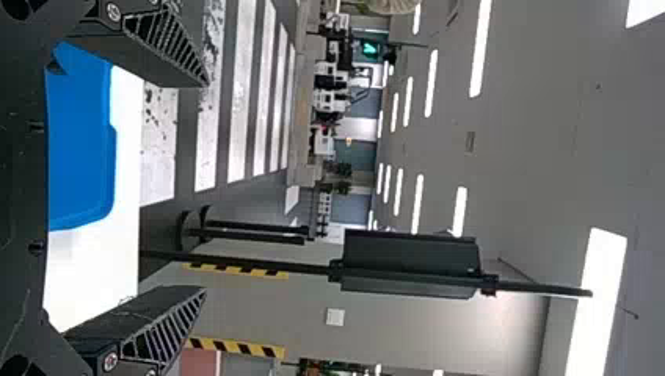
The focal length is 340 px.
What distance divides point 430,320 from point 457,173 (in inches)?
102.19

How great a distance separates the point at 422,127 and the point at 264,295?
5084mm

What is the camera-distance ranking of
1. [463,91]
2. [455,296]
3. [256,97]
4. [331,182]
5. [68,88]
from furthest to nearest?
[331,182]
[463,91]
[256,97]
[455,296]
[68,88]

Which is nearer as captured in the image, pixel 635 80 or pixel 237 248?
pixel 635 80

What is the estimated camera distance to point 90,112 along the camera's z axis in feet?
1.361

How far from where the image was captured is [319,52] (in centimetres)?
687.8

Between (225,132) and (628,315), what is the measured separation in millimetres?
3027

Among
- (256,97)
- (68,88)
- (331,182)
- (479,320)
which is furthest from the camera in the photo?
(331,182)

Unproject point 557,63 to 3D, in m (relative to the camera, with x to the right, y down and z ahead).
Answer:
(1.712, -0.940, 2.569)

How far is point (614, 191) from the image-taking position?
6.314ft

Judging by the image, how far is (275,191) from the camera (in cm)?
534.4

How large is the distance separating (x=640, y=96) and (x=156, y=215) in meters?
2.796

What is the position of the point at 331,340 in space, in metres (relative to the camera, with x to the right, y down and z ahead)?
(-0.011, 1.115, 2.433)

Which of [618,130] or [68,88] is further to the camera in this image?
[618,130]

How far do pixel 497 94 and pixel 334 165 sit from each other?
22.936 feet

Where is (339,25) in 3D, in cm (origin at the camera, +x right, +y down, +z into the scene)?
(13.8, -354.3, 745.9)

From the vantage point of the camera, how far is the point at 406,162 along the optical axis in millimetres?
7465

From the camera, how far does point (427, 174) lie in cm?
591.9

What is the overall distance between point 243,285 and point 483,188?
267.6 centimetres

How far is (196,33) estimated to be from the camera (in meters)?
2.364

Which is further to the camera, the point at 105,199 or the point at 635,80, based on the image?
the point at 635,80

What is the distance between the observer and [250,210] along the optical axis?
4.000 metres

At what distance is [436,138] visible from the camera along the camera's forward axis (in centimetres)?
557.4
